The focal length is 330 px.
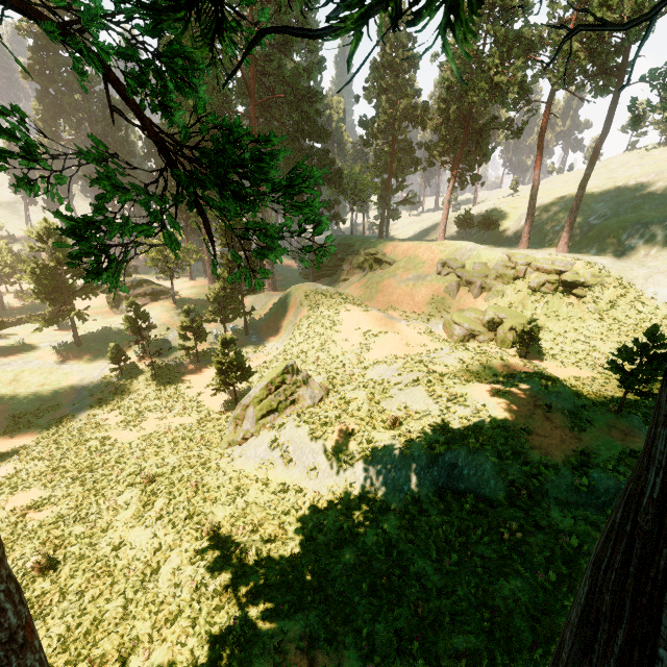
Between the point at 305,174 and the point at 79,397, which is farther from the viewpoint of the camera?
the point at 79,397

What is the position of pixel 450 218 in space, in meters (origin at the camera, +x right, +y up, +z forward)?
(24.15, 23.72, 68.69)

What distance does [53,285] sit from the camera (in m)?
35.9

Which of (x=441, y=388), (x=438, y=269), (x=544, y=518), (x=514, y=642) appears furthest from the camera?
(x=438, y=269)

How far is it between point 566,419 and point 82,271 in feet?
144

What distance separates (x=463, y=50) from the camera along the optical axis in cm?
305

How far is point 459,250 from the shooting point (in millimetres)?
39562

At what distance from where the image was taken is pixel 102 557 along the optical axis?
510 inches

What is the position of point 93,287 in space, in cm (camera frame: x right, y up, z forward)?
(-2649, 511, 3678)

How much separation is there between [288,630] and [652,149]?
8335cm

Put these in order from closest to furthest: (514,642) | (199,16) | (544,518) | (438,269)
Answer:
(199,16) → (514,642) → (544,518) → (438,269)

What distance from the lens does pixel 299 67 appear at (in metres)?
41.5

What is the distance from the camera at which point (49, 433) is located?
999 inches

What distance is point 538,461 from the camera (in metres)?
11.8

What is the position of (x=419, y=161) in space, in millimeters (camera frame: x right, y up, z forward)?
(13189, 26457, 51156)

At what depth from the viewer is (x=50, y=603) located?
36.8 feet

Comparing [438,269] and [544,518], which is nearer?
[544,518]

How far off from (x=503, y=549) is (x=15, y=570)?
57.6 feet

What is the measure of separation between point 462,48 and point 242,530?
14530mm

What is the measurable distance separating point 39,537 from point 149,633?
8934mm

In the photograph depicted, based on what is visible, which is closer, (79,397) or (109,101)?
(109,101)

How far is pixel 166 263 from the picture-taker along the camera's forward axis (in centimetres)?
4466

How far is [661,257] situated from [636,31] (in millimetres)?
19629
